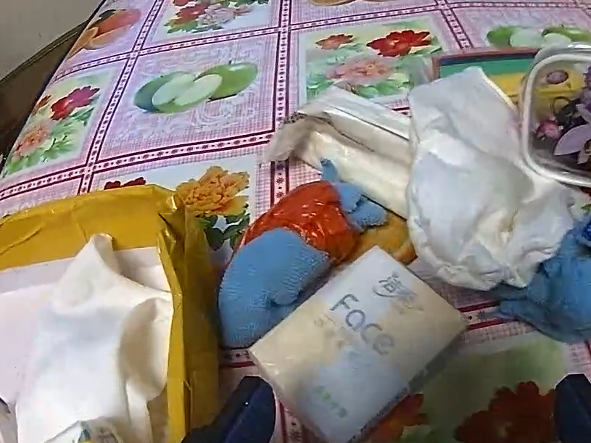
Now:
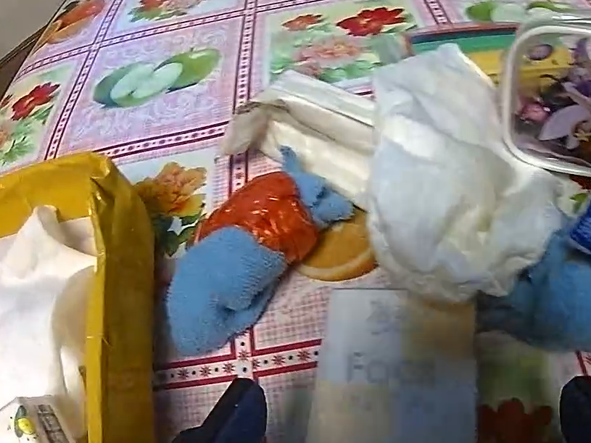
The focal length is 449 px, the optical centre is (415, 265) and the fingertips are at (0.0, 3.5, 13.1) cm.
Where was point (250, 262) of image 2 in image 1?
[298, 261]
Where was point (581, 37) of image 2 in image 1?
out of view
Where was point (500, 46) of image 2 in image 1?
[519, 69]
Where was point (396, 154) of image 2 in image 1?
[433, 162]
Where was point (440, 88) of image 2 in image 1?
[468, 107]
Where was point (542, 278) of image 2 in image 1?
[556, 272]
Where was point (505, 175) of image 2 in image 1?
[525, 185]
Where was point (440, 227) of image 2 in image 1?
[470, 225]
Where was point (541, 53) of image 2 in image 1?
[557, 77]
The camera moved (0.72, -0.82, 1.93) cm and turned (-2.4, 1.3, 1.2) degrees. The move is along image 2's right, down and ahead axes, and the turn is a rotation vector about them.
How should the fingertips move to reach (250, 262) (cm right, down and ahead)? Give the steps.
Same point in image 1: (298, 261)
Lens distortion: too large to triangulate
Estimated depth ≈ 14.0 cm
Right of the camera ≈ -5.4 cm
Down from the camera ≈ -0.1 cm
From the fingertips = (right, down, depth) - fingertips = (-5.4, -0.1, 14.0) - (0.0, 3.5, 13.1) = (-5.4, -3.6, 0.9) cm
Would closing now pinch that exact spot? no
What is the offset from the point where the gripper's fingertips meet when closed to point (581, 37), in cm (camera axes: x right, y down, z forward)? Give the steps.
Same point in image 1: out of view, so can't triangulate
Estimated depth ≈ 12.5 cm
Right of the camera ≈ 5.4 cm
Down from the camera ≈ -7.4 cm
From the fingertips = (right, down, depth) - fingertips = (5.4, -7.4, 12.5) - (0.0, 3.5, 13.1) = (5.4, -10.9, -0.6) cm
Would closing now pinch that exact spot? no
